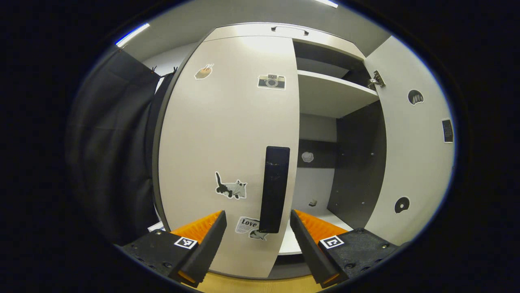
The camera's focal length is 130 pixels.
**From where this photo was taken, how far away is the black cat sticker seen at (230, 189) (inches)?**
Its depth is about 8 inches.

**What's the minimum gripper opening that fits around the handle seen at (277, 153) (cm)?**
About 3 centimetres, judging by the image.

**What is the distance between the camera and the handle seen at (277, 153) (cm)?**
I'd estimate 16 centimetres.

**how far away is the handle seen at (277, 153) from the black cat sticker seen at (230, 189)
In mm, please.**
~103 millimetres

